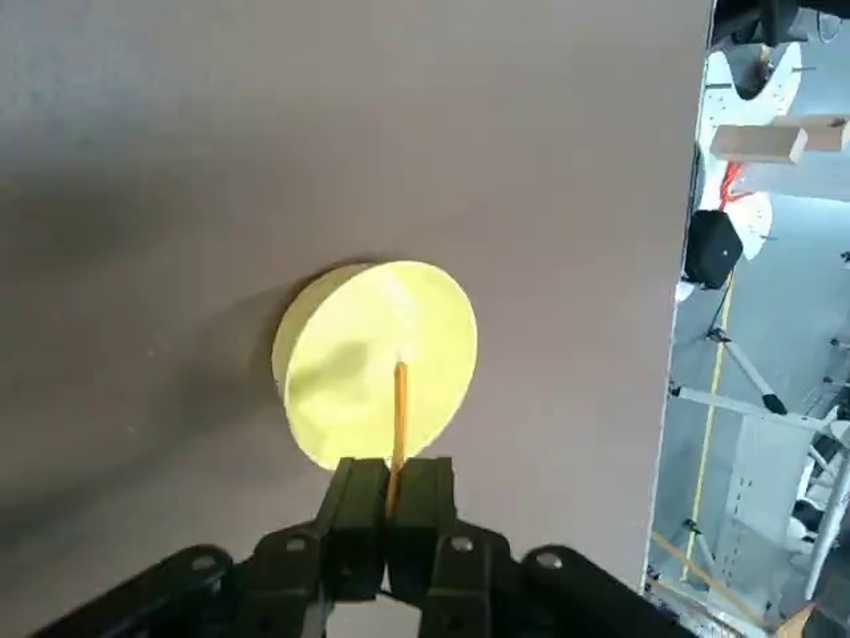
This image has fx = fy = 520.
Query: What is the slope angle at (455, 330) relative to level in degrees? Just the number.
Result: 60
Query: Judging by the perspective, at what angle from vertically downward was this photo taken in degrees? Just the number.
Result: 42
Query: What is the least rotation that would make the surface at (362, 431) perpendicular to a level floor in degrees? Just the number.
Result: 26
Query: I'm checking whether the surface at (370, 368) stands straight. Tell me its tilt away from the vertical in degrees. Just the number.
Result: 85
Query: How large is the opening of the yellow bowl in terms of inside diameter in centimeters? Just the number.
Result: 11
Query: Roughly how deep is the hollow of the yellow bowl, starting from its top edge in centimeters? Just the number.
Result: 4
